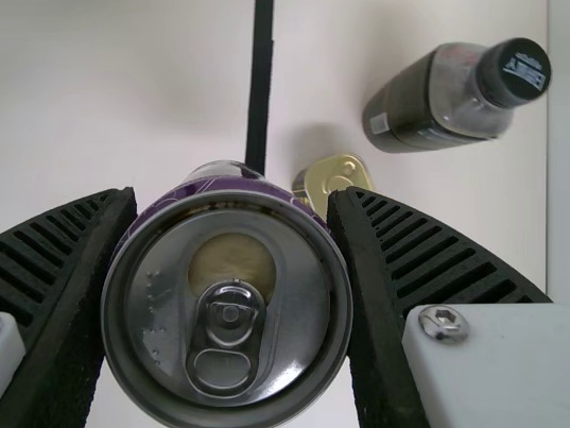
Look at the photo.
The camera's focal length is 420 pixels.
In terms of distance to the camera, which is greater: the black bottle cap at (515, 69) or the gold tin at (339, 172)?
It would be the gold tin.

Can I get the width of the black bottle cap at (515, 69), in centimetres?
4.2 cm or so.

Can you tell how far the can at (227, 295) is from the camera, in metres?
Estimated at 0.089 m.

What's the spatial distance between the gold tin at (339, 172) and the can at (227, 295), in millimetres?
I get 262 mm.

